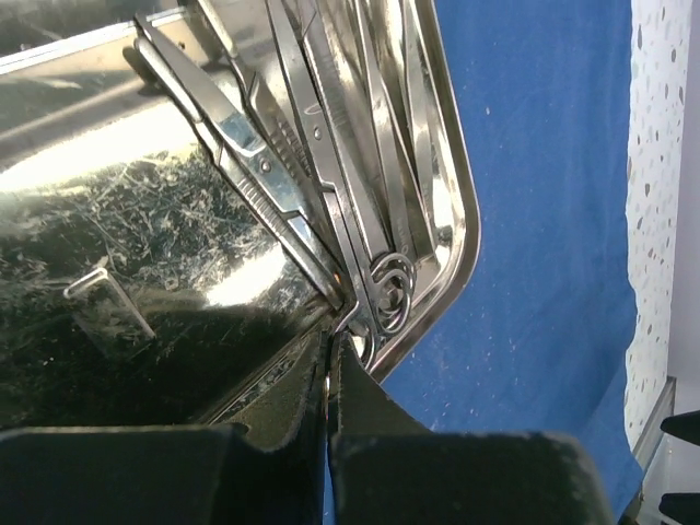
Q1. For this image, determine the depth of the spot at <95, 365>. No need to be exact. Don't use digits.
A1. Eleven centimetres.

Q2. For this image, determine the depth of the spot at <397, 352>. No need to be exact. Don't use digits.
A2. Nineteen centimetres.

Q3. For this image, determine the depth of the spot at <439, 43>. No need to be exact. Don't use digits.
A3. Seventeen centimetres.

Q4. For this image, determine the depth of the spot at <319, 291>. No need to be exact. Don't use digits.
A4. Sixteen centimetres.

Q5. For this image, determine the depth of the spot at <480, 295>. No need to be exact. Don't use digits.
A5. Twenty-four centimetres.

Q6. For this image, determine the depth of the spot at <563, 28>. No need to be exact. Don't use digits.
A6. Twenty-six centimetres.

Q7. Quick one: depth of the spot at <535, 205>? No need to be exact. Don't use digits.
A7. Twenty-seven centimetres.

